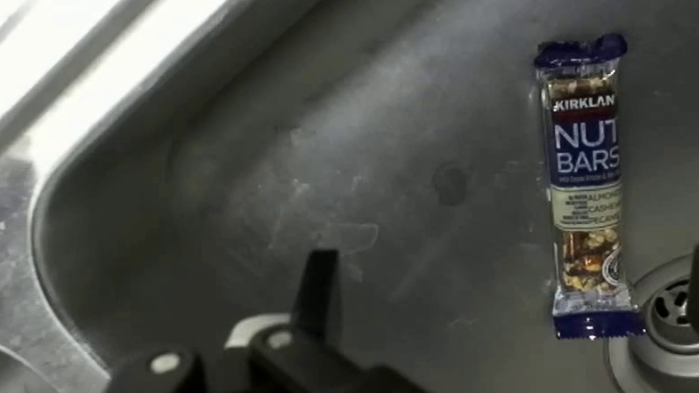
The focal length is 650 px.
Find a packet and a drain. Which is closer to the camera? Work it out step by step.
Packet: at (594, 309), depth ≈ 34.4 cm
Drain: at (673, 376), depth ≈ 38.9 cm
Comparison: 34.4 < 38.9
Closer to the camera: packet
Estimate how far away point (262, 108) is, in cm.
32.8
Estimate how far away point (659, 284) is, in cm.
35.8
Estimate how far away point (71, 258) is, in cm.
24.8
